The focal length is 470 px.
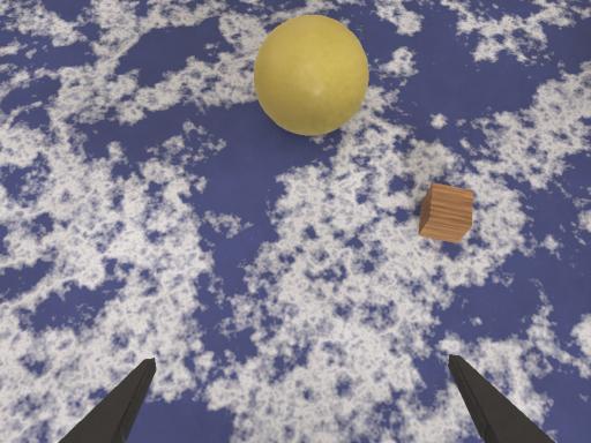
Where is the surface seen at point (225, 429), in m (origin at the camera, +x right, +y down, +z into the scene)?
(-0.028, 0.083, 0.188)

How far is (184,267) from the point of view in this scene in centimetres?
21.8

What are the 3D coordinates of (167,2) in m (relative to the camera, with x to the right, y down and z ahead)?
(-0.079, -0.136, 0.295)

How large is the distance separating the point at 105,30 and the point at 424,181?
20.6cm

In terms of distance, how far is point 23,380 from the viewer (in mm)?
193

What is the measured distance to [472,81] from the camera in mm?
276

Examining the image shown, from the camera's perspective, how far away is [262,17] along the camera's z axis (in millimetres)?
292

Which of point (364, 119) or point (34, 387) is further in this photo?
point (364, 119)

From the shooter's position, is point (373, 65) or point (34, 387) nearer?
point (34, 387)

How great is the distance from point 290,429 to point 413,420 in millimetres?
50

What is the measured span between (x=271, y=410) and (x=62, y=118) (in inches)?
7.26

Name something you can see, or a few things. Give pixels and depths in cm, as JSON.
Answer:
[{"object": "cube", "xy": [446, 212], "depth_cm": 21.4}, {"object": "ball", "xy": [311, 75], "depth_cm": 20.7}]

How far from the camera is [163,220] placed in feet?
0.747

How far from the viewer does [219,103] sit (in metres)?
0.261

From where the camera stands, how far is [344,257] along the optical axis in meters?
0.223

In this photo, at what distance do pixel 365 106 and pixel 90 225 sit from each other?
156 mm

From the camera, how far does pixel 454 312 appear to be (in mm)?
213

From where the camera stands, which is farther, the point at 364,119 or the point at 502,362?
the point at 364,119
